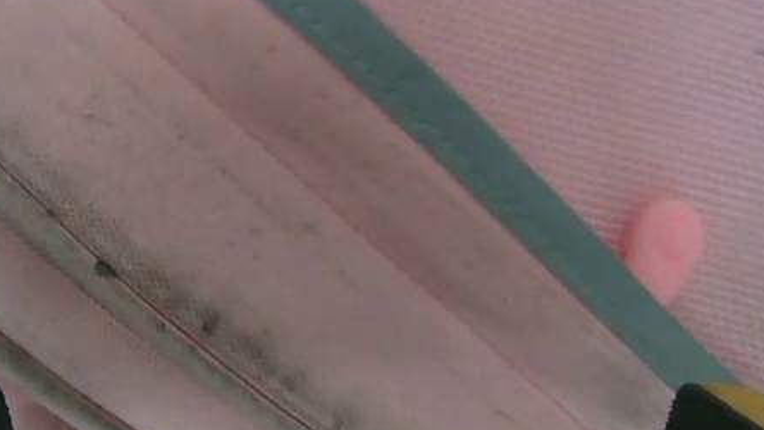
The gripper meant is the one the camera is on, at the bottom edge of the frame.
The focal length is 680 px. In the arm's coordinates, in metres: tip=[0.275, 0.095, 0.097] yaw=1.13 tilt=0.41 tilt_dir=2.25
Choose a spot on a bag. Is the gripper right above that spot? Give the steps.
Bag: pixel (234, 122)
Where the gripper would land: (311, 351)
Gap right in the picture ≈ -0.012 m
Gap up in the picture ≈ 0.041 m
Picture right, in the arm's axes = (cos(yaw), sin(yaw)) = (cos(1.13), sin(1.13)) = (0.427, 0.904)
Picture up, in the arm's axes = (-sin(yaw), cos(yaw)) = (-0.904, 0.427)
Move = gap right × picture right + gap up × picture up = -0.012 × (0.427, 0.904) + 0.041 × (-0.904, 0.427) = (-0.042, 0.007) m
New position = tip + move = (0.275, 0.095) + (-0.042, 0.007) = (0.233, 0.102) m
Length of the move = √((-0.042)² + 0.007²) = 0.043 m
Lined up (within 0.02 m)? 0.043 ≥ 0.02, so no
